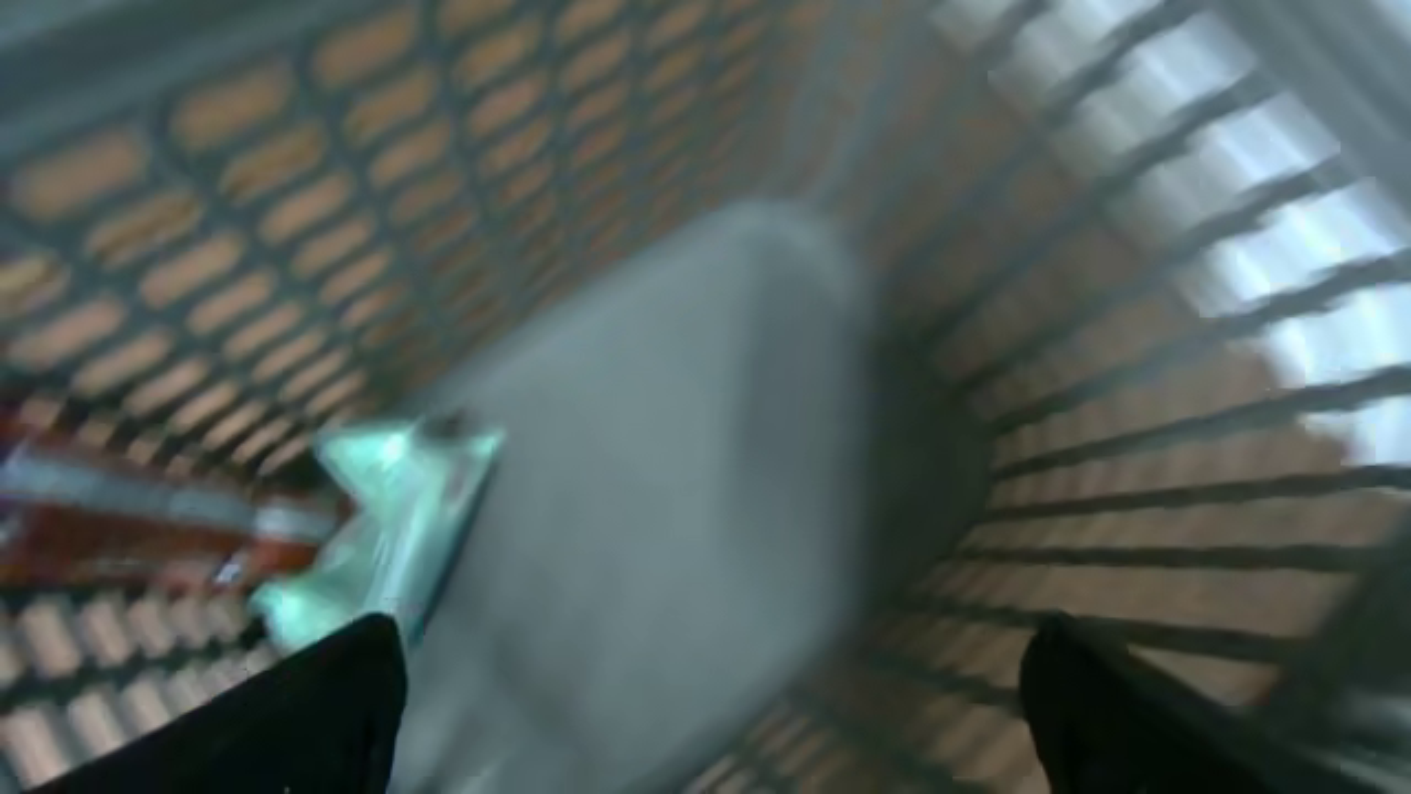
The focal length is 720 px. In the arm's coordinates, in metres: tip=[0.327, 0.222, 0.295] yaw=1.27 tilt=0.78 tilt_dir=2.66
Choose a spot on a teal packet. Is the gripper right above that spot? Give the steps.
Teal packet: at (397, 530)
Where the gripper would land: (606, 630)
Offset right in the image ~ -0.094 m
Offset up in the image ~ 0.041 m
Image right, in the arm's axes = (cos(yaw), sin(yaw)) = (cos(1.27), sin(1.27)) = (0.296, 0.955)
Image up, in the arm's axes = (-sin(yaw), cos(yaw)) = (-0.955, 0.296)
Move = offset right * image right + offset up * image up = -0.094 * (0.296, 0.955) + 0.041 * (-0.955, 0.296) = (-0.067, -0.078) m
Goal = tip + move = (0.327, 0.222) + (-0.067, -0.078) = (0.260, 0.144) m
Distance to move = sqrt((-0.067)**2 + (-0.078)**2) = 0.103 m
Lined up (within 0.02 m)? 0.103 >= 0.02, so no
